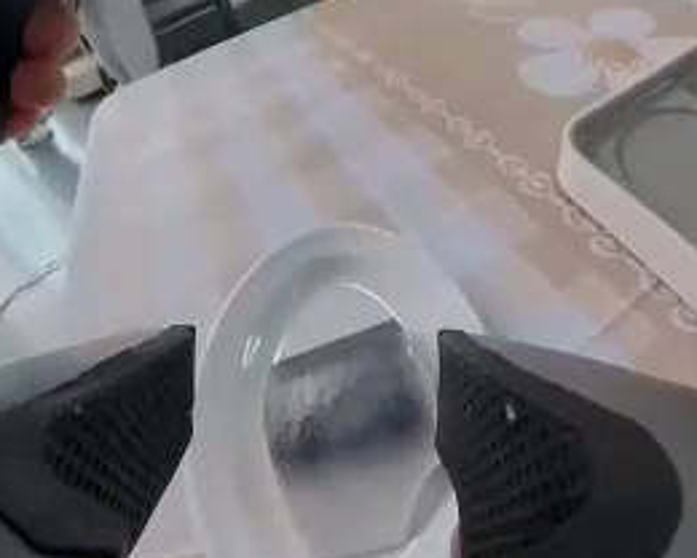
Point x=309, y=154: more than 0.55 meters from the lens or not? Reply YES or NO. NO
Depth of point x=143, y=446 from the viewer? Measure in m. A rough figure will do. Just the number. 0.08
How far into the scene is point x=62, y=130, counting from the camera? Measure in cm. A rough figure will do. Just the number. 176
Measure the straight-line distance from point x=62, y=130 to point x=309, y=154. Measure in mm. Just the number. 2211
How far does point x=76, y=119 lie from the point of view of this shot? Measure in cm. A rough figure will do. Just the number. 181
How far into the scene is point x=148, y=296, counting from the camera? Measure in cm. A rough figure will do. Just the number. 23
